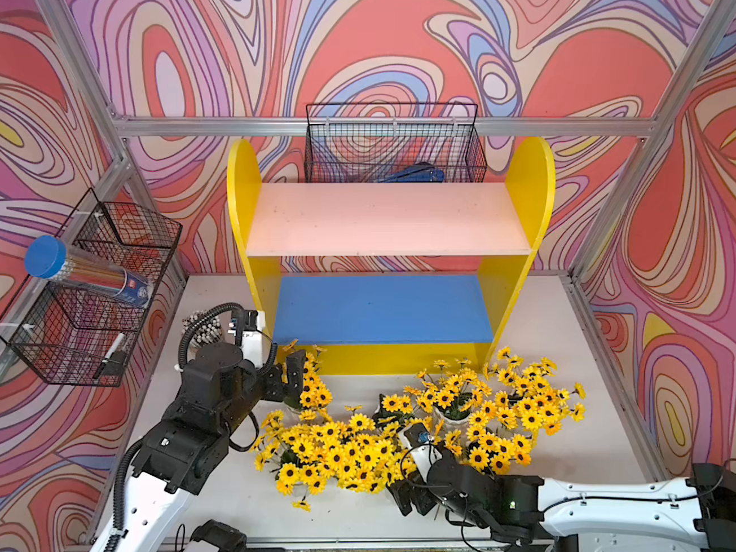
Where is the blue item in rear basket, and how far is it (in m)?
(426, 172), 0.878 m
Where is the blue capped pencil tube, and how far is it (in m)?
(46, 257), 0.640 m
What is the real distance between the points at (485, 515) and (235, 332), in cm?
43.6
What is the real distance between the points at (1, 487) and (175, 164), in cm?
72.5
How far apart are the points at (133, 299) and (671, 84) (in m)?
1.16
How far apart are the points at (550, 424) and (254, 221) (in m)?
0.67
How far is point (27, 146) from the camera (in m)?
0.68
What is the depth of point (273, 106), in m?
0.90
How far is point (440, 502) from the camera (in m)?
0.59
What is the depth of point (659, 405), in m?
0.94
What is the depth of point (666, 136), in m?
0.91
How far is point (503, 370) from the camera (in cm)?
85.5
